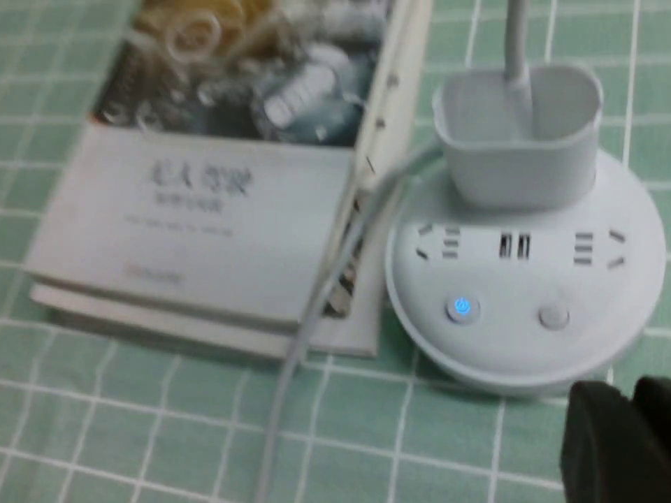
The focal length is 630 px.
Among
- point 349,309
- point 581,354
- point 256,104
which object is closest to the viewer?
point 581,354

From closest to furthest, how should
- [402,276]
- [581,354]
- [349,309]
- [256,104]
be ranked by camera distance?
[581,354] → [402,276] → [349,309] → [256,104]

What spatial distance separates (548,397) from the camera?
29.7cm

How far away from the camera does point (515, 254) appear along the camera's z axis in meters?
0.302

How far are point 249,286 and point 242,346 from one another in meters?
0.033

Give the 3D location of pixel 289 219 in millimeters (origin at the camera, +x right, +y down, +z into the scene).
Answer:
(-25, -18, 346)

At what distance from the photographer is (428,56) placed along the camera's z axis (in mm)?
402

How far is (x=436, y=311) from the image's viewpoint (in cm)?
30.4

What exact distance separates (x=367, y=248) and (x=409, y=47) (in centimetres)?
13.3

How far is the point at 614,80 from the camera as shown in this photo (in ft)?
1.151

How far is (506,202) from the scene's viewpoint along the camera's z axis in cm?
30.7

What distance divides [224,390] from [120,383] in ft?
0.225

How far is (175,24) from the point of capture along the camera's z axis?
0.435 meters

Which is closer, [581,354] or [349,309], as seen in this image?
[581,354]

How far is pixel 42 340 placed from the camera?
416 mm

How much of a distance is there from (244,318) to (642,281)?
0.641ft

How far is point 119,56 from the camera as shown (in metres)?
0.439

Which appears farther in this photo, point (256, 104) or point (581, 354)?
point (256, 104)

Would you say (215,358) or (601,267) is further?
(215,358)

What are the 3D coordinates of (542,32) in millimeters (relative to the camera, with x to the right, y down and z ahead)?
(126, -133, 379)

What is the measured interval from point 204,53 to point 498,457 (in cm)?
30.1

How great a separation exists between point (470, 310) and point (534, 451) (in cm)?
7.2

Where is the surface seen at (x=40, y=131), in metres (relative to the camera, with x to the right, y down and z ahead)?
(-0.215, -0.088, 0.489)
